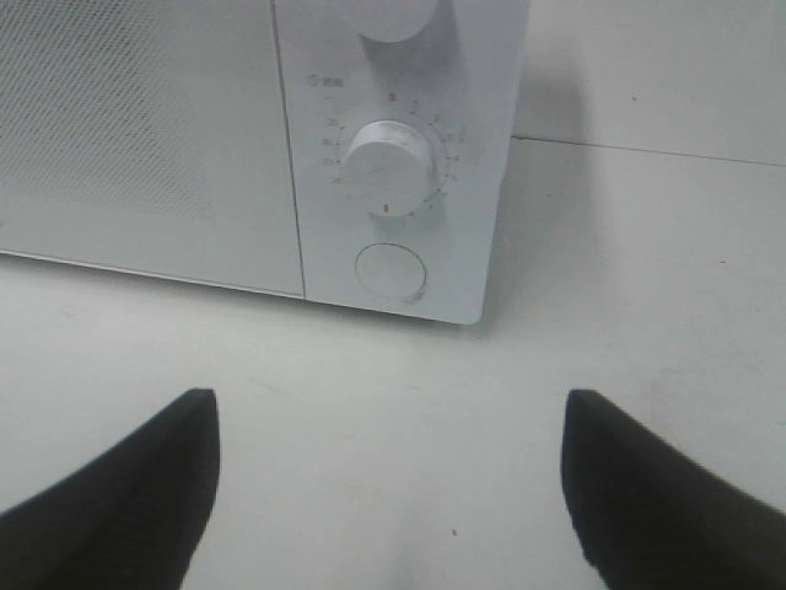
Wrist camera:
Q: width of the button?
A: 3.6cm.
